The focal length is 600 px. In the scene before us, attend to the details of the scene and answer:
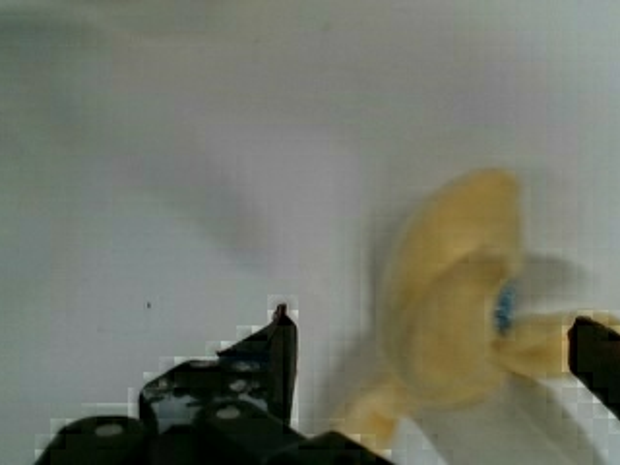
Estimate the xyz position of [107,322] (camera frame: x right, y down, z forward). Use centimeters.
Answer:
(-6.5, 2.9, 19.4)

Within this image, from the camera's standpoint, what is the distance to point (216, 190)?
198mm

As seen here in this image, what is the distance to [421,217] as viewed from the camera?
0.199 meters

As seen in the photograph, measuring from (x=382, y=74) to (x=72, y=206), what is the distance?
112mm

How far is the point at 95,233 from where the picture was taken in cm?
19.7

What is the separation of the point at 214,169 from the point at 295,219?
0.105ft

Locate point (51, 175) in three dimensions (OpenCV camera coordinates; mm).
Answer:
(-86, -19, 200)

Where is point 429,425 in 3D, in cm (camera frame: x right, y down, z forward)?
(4.0, 6.4, 20.0)

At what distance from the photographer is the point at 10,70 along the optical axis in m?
0.203

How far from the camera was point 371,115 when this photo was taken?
20.1 centimetres

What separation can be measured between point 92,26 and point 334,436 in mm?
172

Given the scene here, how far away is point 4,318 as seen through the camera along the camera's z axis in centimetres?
19.4

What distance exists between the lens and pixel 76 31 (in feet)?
0.669

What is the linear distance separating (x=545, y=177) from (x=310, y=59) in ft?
0.290

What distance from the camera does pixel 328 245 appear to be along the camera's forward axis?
0.197 m

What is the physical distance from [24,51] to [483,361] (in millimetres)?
186

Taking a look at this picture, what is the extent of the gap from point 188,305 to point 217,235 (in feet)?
0.080

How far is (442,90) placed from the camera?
20.2 centimetres
